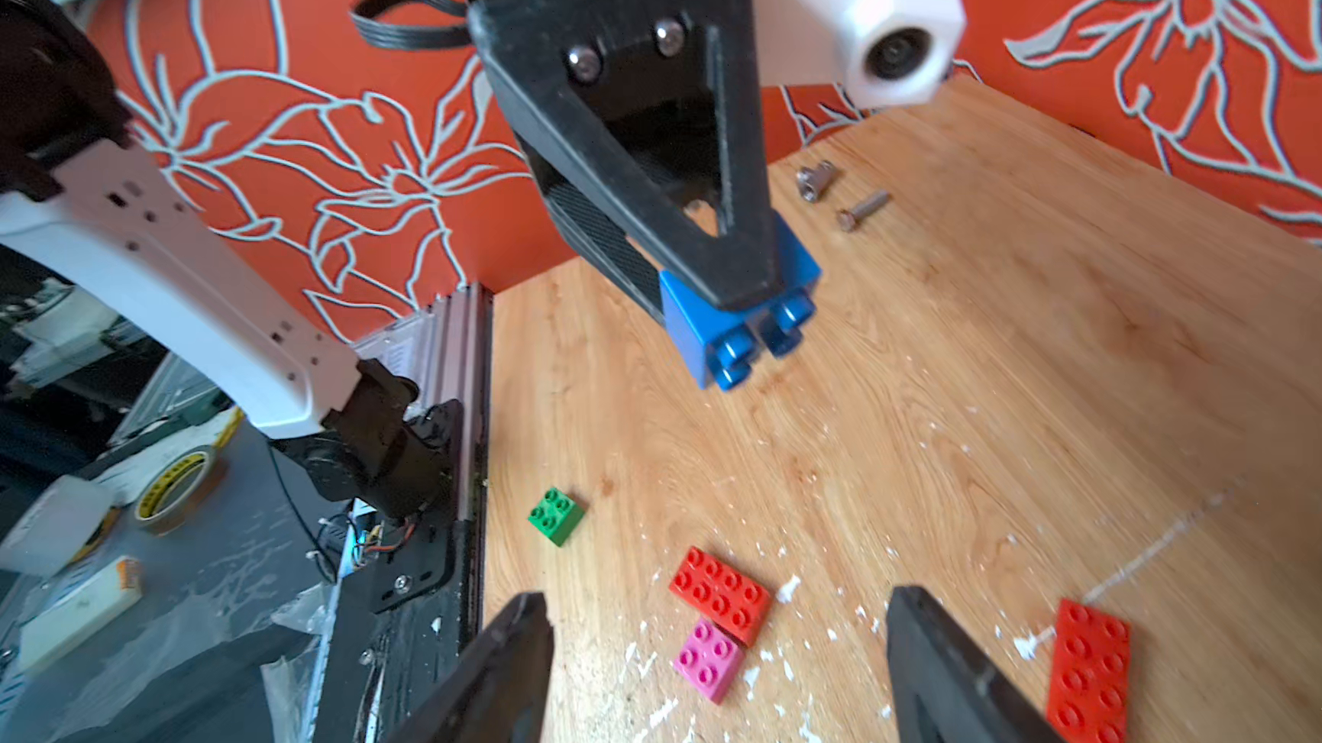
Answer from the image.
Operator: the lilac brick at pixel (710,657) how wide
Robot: 3.5 cm
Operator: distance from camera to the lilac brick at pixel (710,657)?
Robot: 32.2 cm
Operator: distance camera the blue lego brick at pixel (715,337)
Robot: 11.8 cm
